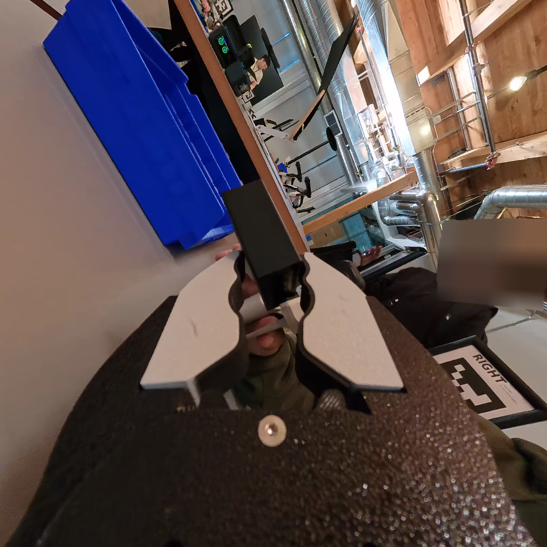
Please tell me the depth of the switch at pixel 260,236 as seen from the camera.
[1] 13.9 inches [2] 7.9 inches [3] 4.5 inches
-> [3]
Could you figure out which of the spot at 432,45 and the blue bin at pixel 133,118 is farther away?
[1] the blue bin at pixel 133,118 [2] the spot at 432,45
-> [2]
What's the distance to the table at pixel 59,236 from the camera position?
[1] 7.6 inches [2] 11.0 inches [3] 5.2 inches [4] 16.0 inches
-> [1]
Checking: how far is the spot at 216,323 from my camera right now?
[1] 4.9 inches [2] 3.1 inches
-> [2]
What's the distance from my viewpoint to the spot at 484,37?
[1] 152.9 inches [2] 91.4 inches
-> [2]
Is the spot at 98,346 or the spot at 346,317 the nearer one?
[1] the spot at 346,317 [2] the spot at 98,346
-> [1]
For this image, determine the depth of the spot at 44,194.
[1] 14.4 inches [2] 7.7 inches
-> [2]
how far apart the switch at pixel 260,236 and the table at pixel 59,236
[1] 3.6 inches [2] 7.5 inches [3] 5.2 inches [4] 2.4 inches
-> [2]
